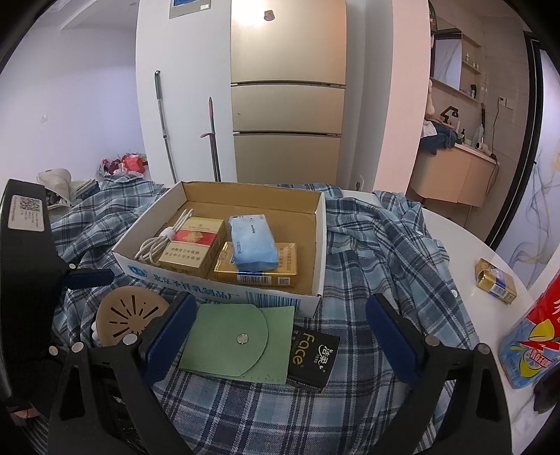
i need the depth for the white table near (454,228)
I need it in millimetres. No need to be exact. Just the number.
328
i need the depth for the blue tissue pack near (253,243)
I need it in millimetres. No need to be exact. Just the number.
203
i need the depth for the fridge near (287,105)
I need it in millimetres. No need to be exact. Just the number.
846
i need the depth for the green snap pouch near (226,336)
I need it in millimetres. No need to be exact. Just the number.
159
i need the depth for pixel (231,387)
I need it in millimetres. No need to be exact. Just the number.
139
